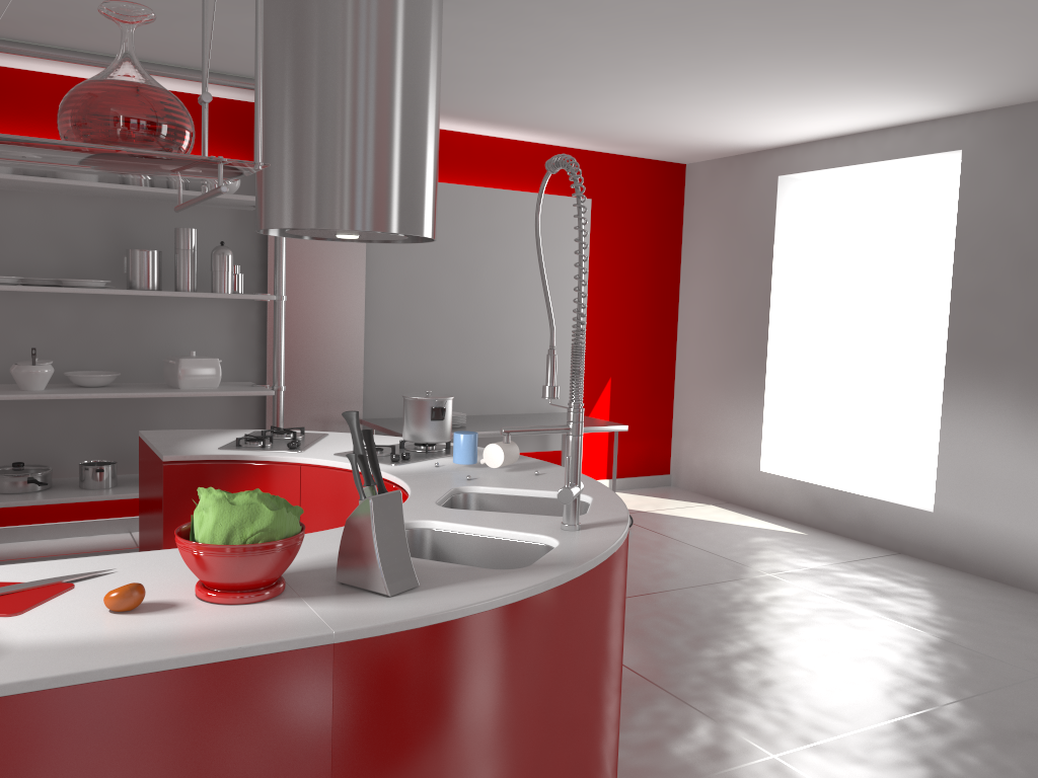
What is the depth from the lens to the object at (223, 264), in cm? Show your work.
Edges: (221, 240), (223, 293)
True span parallel to the image plane ~ 27.8 cm
Apparent span = sqrt((223 - 221)**2 + (293 - 240)**2) = 53 px
Focal length ~ 900 px
Distance = focal length * true span / apparent span = 900 * 27.8 / 53 = 472.1 cm
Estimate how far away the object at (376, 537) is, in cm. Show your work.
Edges: (387, 492), (387, 596)
True span parallel to the image plane ~ 19.9 cm
Apparent span = 596 - 492 = 104 px
Distance = focal length * true span / apparent span = 900 * 19.9 / 104 = 172.2 cm
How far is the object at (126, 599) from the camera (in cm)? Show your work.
Edges: (105, 605), (145, 590)
True span parallel to the image plane ~ 7.2 cm
Apparent span = sqrt((145 - 105)**2 + (605 - 590)**2) = 43 px
Distance = focal length * true span / apparent span = 900 * 7.2 / 43 = 150.7 cm
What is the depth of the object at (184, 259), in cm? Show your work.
Edges: (185, 227), (185, 291)
True span parallel to the image plane ~ 33.7 cm
Apparent span = 291 - 227 = 64 px
Distance = focal length * true span / apparent span = 900 * 33.7 / 64 = 473.9 cm
